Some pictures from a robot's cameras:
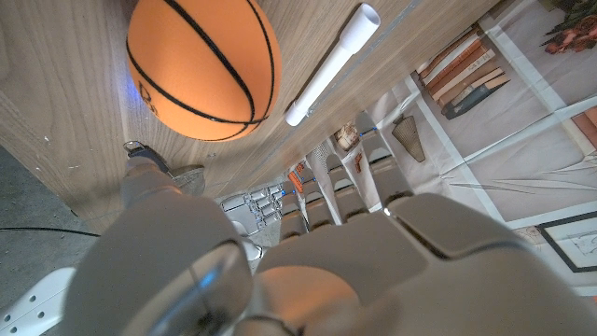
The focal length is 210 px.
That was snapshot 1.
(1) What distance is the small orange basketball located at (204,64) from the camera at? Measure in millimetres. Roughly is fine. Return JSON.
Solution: {"estimate_mm": 130}
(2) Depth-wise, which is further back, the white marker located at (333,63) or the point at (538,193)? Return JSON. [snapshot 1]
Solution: {"estimate": "point at (538,193)"}
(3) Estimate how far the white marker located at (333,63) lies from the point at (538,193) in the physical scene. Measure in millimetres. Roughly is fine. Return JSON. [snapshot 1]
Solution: {"estimate_mm": 479}
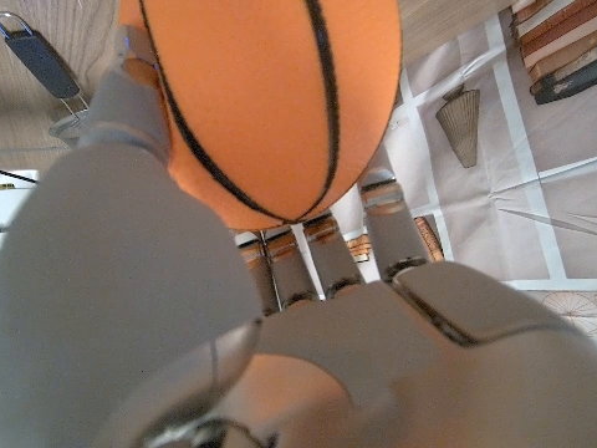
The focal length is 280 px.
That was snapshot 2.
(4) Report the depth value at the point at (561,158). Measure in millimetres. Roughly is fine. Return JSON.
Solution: {"estimate_mm": 455}
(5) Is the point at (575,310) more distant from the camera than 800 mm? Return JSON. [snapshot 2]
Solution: {"estimate": false}
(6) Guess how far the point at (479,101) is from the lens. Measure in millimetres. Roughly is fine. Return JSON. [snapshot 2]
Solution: {"estimate_mm": 517}
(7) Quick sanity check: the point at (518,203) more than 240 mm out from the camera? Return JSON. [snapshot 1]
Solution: {"estimate": true}
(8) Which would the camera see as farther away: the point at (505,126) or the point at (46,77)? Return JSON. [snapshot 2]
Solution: {"estimate": "point at (505,126)"}
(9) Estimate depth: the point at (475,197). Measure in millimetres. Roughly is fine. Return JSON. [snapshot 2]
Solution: {"estimate_mm": 546}
